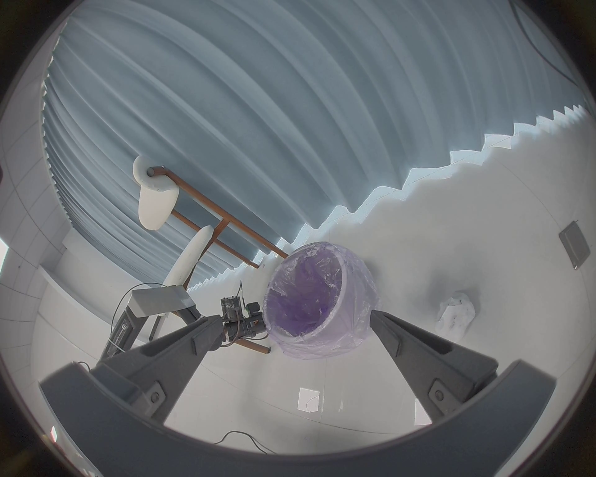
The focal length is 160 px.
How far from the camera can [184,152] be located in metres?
0.532

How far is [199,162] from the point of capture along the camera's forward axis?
1.876 ft

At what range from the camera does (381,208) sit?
60.9 centimetres

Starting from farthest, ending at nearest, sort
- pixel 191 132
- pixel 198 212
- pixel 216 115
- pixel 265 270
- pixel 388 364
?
pixel 265 270, pixel 198 212, pixel 191 132, pixel 216 115, pixel 388 364

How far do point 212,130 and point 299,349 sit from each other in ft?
2.324

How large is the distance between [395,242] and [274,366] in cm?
62.8

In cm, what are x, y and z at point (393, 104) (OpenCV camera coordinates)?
(31.2, -44.0, 37.9)

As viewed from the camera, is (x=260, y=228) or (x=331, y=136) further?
(x=260, y=228)

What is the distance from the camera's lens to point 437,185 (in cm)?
45.5

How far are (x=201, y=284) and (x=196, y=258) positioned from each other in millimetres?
1503

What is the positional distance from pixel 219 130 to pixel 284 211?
465 mm

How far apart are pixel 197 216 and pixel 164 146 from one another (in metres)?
0.406

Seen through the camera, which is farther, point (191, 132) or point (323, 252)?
point (191, 132)

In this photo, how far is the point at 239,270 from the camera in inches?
47.11

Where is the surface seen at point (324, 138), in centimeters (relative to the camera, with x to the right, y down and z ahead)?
(9.1, -34.4, 49.3)

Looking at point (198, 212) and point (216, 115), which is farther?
point (198, 212)

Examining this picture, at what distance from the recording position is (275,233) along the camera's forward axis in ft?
3.002

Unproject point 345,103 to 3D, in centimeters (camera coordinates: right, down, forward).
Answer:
(14.9, -42.0, 39.6)

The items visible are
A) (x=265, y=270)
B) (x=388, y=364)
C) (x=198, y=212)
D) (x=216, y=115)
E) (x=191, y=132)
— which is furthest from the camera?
(x=265, y=270)

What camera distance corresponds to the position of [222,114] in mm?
448

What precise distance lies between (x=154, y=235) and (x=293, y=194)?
4.170 ft

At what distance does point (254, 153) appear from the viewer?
54.3 cm

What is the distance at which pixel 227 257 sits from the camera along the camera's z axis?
1.113 m
